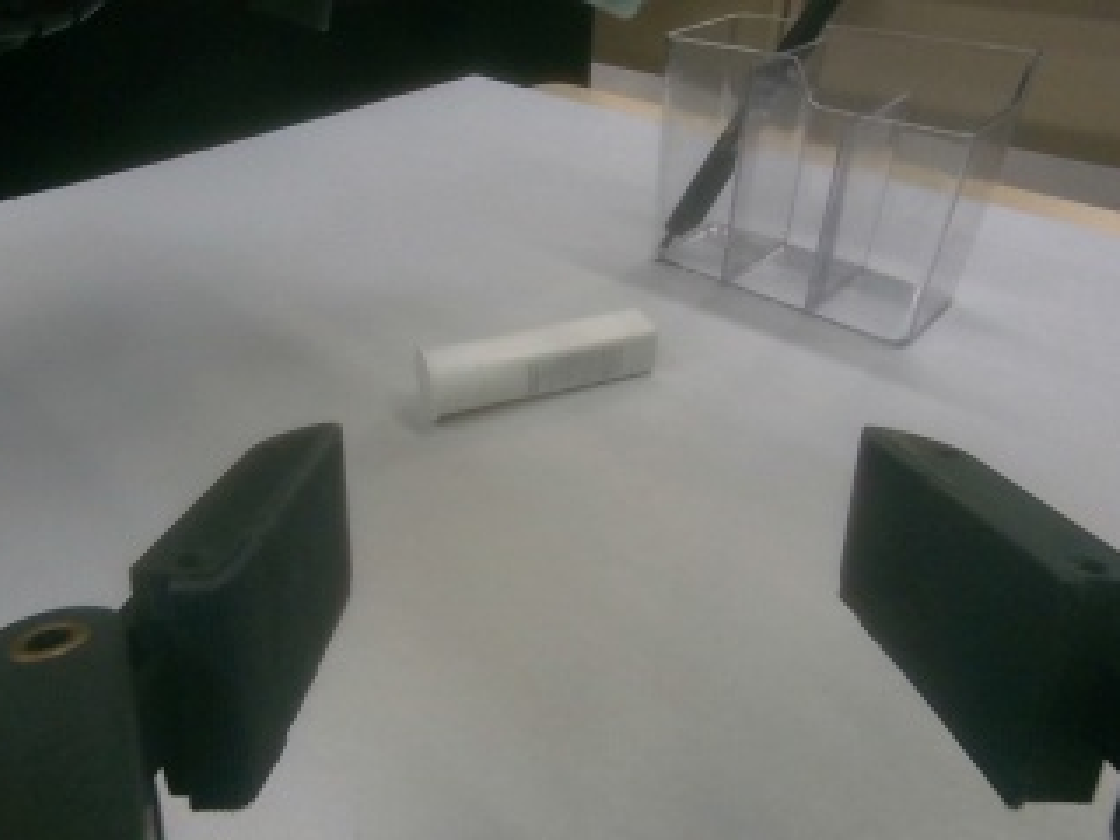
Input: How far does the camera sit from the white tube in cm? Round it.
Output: Somewhere near 27 cm.
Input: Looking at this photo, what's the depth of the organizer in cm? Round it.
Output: Somewhere near 28 cm.
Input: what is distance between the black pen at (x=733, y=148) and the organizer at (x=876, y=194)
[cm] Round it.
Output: Close to 6 cm.
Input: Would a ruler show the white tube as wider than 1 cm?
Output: yes
